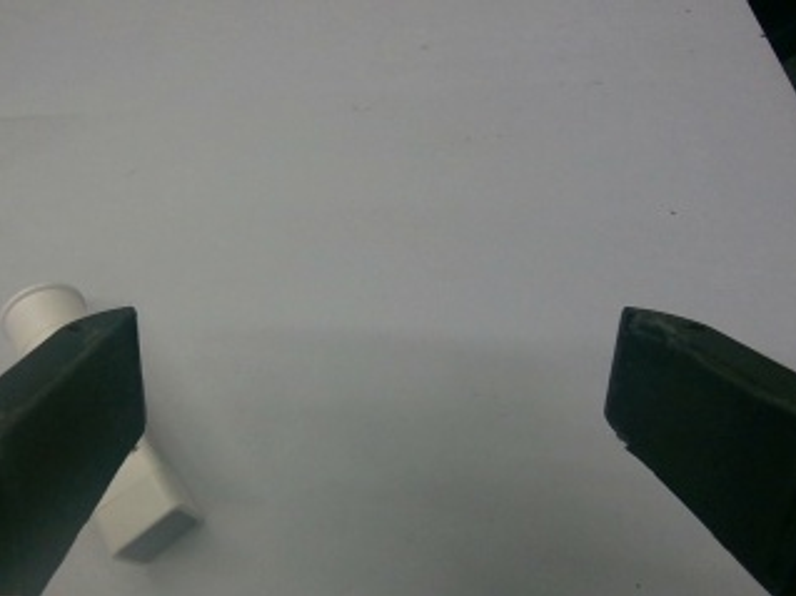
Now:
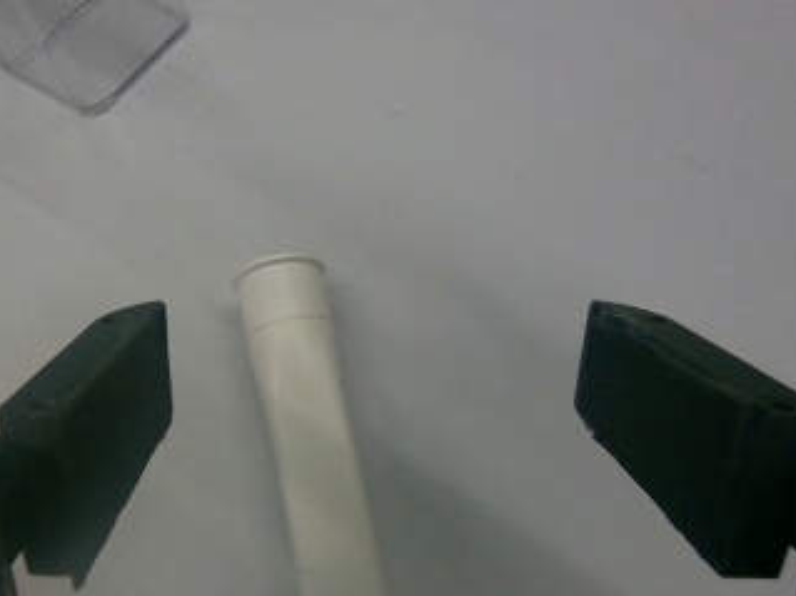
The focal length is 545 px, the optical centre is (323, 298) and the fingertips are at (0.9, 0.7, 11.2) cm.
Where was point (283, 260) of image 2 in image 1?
[40, 289]
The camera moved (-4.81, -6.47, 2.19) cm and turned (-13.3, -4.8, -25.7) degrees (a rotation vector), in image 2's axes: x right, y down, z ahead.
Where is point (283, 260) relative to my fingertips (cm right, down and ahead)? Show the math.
Same point in image 1: (40, 289)
Lens distortion: small
Corrected for the turn = (40, 289) rotated by (13.3, 4.8, 25.7) degrees = (141, 50)
Shift in y = 50 − 260 = -210 px
Pixels from centre = 50 − 298 = -248 px
Depth = (focal length × move down − pixels from centre × move ahead) / shift = (545 × (-6.47) − (-248) × 2.19) / (-210) = (-3526.15 − (-543.12)) / (-210) = -2983.03 / (-210) = 14.2 cm
Right of the camera = (x − centre x) × depth / focal length = (283 − 323) × 14.2 / 545 = -1.0 cm
Down from the camera = (y − centre y) × depth / focal length = (260 − 298) × 14.2 / 545 = -1.0 cm
From the fingertips = (right, down, depth) − fingertips = (-1.0, -1.0, 14.2) − (0.9, 0.7, 11.2) = (-1.9, -1.7, 3.0) cm
Between the fingers? no
